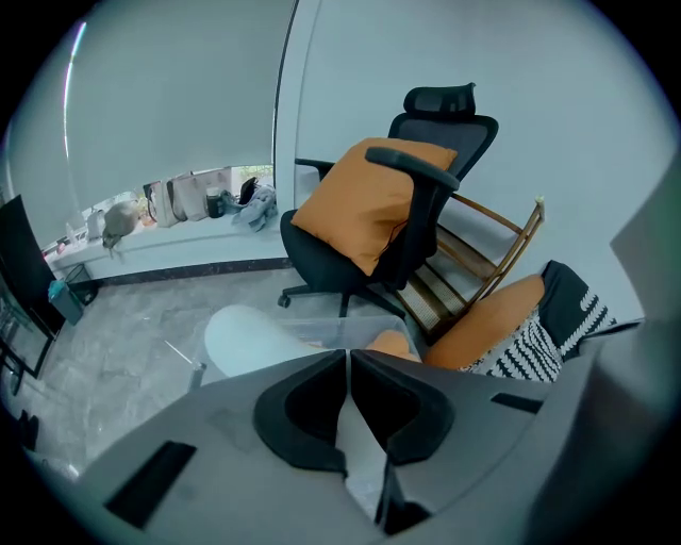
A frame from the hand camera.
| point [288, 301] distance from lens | 821 mm |
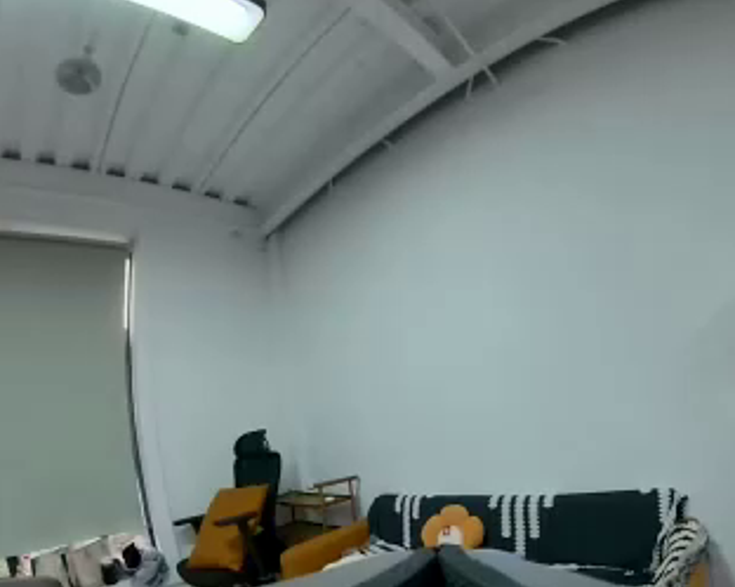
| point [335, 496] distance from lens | 1969 mm |
